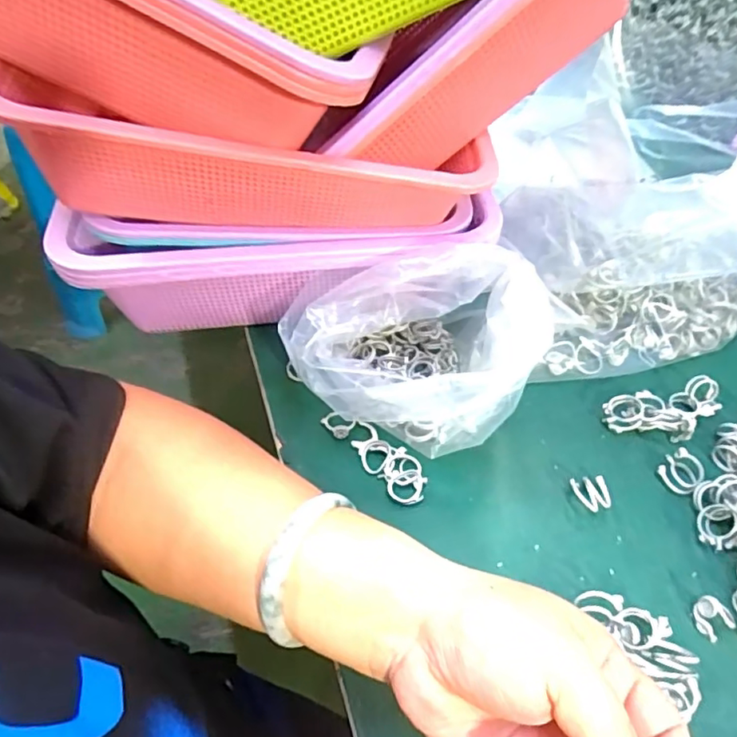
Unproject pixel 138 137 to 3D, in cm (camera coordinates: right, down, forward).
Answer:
(-12.1, -12.2, 31.3)

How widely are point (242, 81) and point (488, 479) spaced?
26.7 centimetres

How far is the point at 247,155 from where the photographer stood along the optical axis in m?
0.32

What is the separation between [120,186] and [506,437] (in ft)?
0.97

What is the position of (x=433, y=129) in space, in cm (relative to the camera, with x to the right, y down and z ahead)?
(4.2, -14.9, 35.9)

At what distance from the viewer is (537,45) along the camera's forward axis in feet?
1.11

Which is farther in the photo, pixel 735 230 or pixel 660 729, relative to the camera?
pixel 735 230

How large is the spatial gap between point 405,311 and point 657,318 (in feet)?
0.69

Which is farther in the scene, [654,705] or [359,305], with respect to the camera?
[359,305]

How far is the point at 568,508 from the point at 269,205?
27.0 centimetres

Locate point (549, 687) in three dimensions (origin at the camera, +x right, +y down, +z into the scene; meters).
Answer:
(0.061, 0.108, 0.181)

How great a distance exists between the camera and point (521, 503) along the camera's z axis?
0.35 meters

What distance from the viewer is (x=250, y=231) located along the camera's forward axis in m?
0.38

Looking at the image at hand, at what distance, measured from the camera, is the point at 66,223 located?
377 mm

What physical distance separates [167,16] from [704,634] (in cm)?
41.0

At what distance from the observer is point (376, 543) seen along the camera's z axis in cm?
23.7

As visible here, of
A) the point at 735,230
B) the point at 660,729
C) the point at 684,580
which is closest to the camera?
the point at 660,729

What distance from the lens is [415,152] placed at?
371 millimetres

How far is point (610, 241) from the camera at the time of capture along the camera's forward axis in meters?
0.43

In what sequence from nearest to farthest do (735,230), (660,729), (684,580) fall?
(660,729)
(684,580)
(735,230)

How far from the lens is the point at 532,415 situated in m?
0.40

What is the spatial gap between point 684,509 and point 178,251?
0.36m

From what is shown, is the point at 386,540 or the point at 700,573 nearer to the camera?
the point at 386,540
